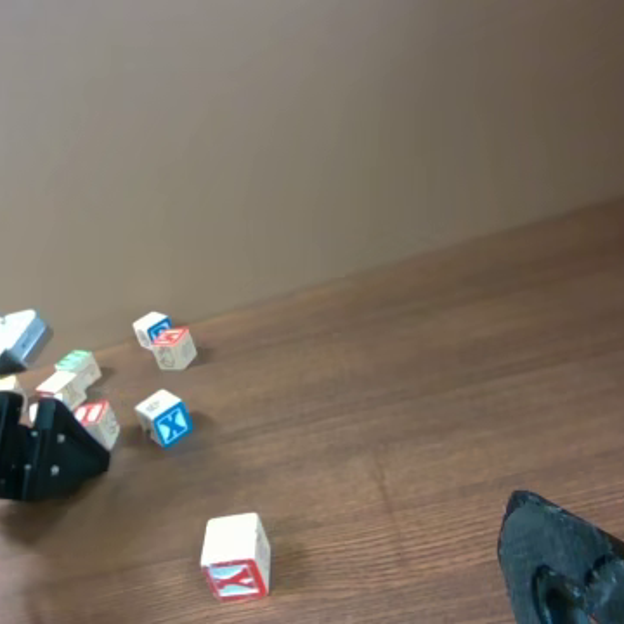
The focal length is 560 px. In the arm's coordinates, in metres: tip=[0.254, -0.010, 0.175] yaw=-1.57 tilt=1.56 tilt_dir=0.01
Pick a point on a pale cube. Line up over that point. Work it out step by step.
Pale cube: pixel (236, 560)
Where the gripper would land: below the picture
Gap right in the picture ≈ -0.043 m
Gap up in the picture ≈ 0.131 m
Picture right, in the arm's axes = (cos(yaw), sin(yaw)) = (cos(-1.57), sin(-1.57)) = (0.001, -1.000)
Picture up, in the arm's axes = (-sin(yaw), cos(yaw)) = (1.000, 0.001)
Move = gap right × picture right + gap up × picture up = -0.043 × (0.001, -1.000) + 0.131 × (1.000, 0.001) = (0.131, 0.043) m
New position = tip + move = (0.254, -0.010) + (0.131, 0.043) = (0.385, 0.033) m
Length of the move = √(0.131² + 0.043²) = 0.138 m
Lined up already (within 0.02 m)? 0.138 ≥ 0.02, so no
